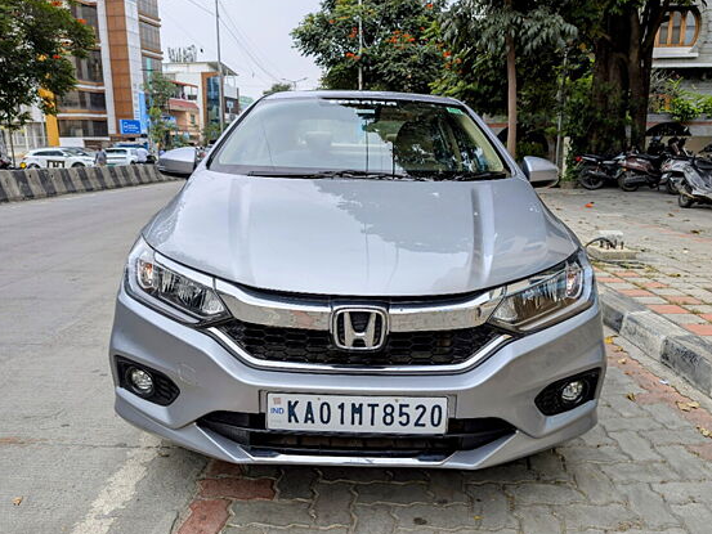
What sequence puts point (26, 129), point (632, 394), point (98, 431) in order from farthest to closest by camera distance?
point (26, 129)
point (632, 394)
point (98, 431)

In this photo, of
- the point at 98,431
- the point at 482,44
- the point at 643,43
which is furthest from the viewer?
the point at 643,43

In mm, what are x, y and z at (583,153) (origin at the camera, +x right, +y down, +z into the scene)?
(5594, -2780, 15298)

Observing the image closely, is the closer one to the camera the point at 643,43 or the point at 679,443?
the point at 679,443

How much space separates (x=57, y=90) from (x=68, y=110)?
32802 millimetres

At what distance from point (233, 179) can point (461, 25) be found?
10.9 m

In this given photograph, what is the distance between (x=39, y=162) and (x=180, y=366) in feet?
108

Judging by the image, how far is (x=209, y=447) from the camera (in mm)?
1929

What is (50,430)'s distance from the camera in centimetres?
266

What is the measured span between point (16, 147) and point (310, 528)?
58.5 m

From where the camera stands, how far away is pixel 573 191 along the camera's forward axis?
14398 millimetres

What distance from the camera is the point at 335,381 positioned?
1.84 meters

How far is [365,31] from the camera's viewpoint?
29904 millimetres

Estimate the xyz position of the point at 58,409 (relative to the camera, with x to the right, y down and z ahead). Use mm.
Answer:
(-1384, 665, 2862)

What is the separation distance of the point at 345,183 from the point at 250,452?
119 cm

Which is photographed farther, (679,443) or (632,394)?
(632,394)

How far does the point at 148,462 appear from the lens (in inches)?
94.9

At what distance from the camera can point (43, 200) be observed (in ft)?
47.6

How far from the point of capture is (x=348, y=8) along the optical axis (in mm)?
29265

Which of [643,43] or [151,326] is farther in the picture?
[643,43]

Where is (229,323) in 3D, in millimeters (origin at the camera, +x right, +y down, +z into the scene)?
(-393, 177, 1923)

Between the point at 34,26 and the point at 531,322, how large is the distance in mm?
22268

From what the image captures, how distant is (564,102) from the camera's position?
15.2 m
